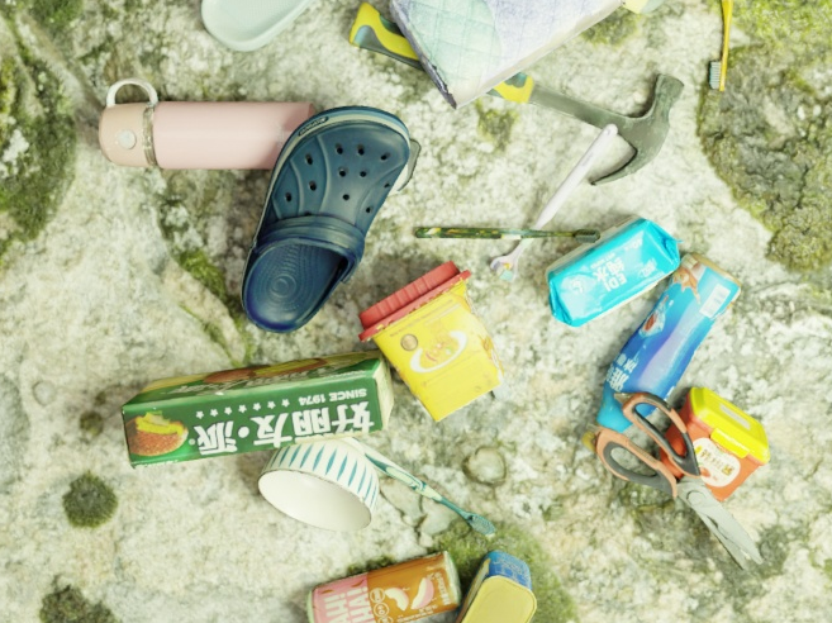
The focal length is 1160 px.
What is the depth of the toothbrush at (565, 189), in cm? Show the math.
Edges: (617, 131), (496, 276)
Physical span across the line of sight ≈ 18.2 cm
Span in the image = √((617 - 496)² + (276 - 131)²) = 189 px
Depth = focal length · physical span / span in the image = 1160 · 18.2 / 189 = 111.7 cm
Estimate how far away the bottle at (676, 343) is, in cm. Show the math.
Edges: (714, 264), (605, 427)
Physical span across the line of sight ≈ 19.3 cm
Span in the image = √((714 - 605)² + (427 - 264)²) = 196 px
Depth = focal length · physical span / span in the image = 1160 · 19.3 / 196 = 114.2 cm
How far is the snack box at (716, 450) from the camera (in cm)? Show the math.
Edges: (682, 396), (750, 474)
Physical span across the line of sight ≈ 10.2 cm
Span in the image = √((750 - 682)² + (474 - 396)²) = 103 px
Depth = focal length · physical span / span in the image = 1160 · 10.2 / 103 = 114.9 cm
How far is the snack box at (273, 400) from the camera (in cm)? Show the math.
Edges: (123, 425), (392, 389)
Physical span across the line of sight ≈ 25.9 cm
Span in the image = √((392 - 123)² + (425 - 389)²) = 271 px
Depth = focal length · physical span / span in the image = 1160 · 25.9 / 271 = 110.9 cm
